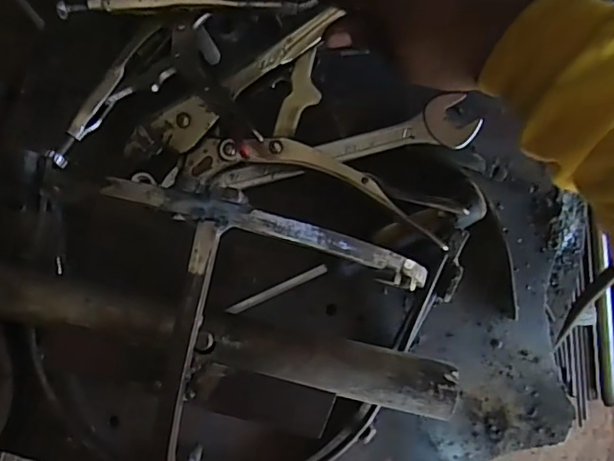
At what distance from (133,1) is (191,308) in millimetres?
227

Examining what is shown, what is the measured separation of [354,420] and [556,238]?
0.181 meters

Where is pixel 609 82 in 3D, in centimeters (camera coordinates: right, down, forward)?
(13.1, -6.4, 23.7)

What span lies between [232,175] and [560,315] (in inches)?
9.87

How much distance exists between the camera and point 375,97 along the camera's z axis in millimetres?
379

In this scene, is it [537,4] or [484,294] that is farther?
[484,294]

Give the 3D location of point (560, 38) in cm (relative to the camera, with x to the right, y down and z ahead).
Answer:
(11.6, -8.7, 24.9)

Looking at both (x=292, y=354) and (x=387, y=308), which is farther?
(x=387, y=308)

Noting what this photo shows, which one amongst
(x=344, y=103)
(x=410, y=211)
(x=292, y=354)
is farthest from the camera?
(x=344, y=103)

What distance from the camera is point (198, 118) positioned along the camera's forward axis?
35.2 centimetres

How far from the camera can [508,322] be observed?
14.40 inches

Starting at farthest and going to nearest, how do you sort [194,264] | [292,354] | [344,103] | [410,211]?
[344,103] → [410,211] → [292,354] → [194,264]

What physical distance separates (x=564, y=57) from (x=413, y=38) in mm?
76

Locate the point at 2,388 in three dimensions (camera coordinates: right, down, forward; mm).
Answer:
(-183, 95, 328)

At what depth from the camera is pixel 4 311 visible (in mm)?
305

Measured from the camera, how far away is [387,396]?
0.307m

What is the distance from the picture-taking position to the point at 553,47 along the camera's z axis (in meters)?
0.251

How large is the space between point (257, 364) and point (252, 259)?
8.4 centimetres

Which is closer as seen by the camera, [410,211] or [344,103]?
[410,211]

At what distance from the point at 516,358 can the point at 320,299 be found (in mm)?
136

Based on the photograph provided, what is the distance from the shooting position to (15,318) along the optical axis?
1.005ft

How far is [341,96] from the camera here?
38.7 cm

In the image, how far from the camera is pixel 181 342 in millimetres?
253
